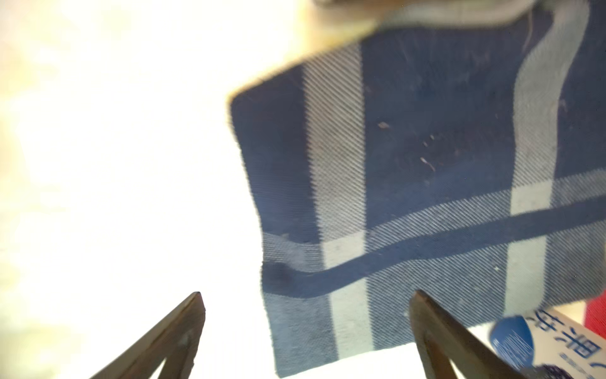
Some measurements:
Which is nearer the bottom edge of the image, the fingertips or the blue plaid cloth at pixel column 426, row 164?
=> the fingertips
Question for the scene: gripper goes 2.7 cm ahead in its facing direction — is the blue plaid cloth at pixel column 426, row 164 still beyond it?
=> yes
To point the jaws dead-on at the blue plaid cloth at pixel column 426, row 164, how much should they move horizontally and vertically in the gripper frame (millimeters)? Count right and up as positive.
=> [+77, +39]
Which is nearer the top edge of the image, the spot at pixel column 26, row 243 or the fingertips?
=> the spot at pixel column 26, row 243
